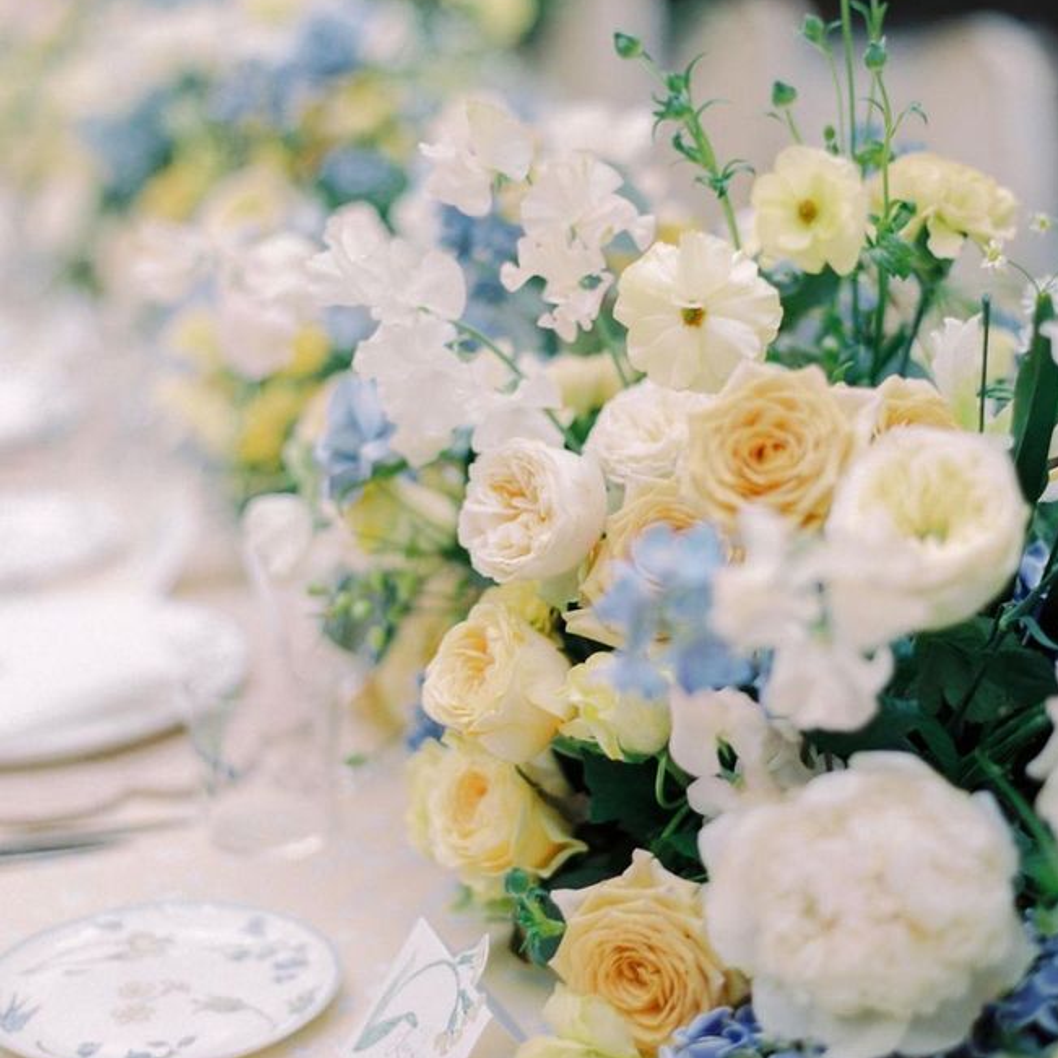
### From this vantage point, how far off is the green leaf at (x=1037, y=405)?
907 mm

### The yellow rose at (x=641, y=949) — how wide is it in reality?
57 mm

